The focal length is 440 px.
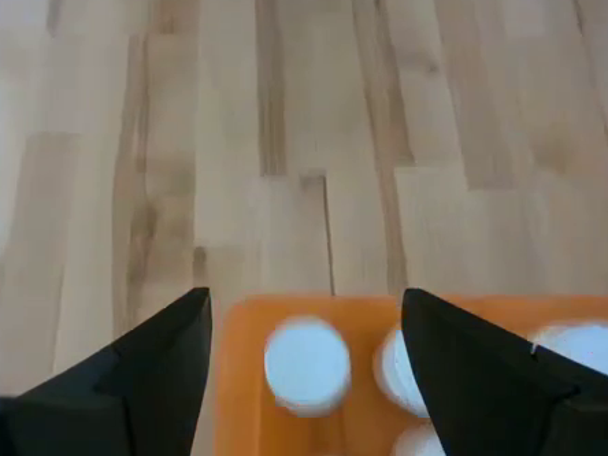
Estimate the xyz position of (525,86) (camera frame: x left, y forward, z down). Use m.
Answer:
(-0.146, 0.305, -0.094)

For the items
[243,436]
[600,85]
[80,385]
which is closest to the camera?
[80,385]

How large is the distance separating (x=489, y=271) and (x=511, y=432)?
0.214 m

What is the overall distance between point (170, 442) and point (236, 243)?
0.210 metres

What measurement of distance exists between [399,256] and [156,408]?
0.222m

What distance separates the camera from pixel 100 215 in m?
0.291

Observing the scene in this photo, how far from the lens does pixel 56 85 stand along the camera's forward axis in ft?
1.074

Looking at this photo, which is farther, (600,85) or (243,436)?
(600,85)

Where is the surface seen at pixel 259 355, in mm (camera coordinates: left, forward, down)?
(26, 257, 74)

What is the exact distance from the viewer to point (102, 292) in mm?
274

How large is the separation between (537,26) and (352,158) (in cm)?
16.2

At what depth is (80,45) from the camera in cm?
33.9

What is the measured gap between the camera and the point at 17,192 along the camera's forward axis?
301mm

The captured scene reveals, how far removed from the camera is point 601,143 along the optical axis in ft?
0.951

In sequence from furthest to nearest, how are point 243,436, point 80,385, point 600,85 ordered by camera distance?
point 600,85, point 243,436, point 80,385

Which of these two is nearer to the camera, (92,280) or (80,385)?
(80,385)

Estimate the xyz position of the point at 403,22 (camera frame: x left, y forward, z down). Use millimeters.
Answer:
(-71, 327, -149)

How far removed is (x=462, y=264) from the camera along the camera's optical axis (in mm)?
270

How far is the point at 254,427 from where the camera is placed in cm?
24.6

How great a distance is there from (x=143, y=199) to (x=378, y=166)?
0.158m

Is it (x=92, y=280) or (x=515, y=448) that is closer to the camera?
(x=515, y=448)

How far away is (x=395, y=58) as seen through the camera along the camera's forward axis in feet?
1.043

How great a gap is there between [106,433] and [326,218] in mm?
238
